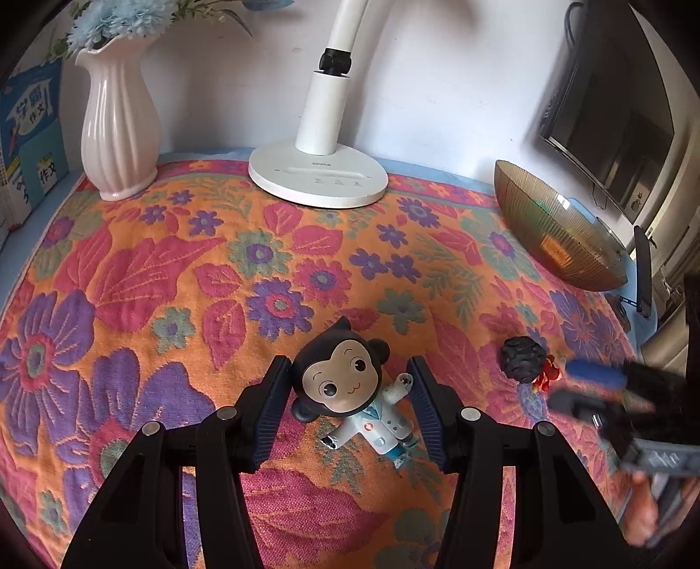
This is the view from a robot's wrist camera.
which nearer the surface at (226,281) or the surface at (295,192): surface at (226,281)
which nearer the surface at (558,384) or the surface at (545,202): surface at (558,384)
which nearer the surface at (565,342) or the surface at (504,209): surface at (565,342)
the surface at (188,147) depth (from camera) (inches): 12
Distance (the surface at (504,209), the surface at (226,281)) (inches): 13
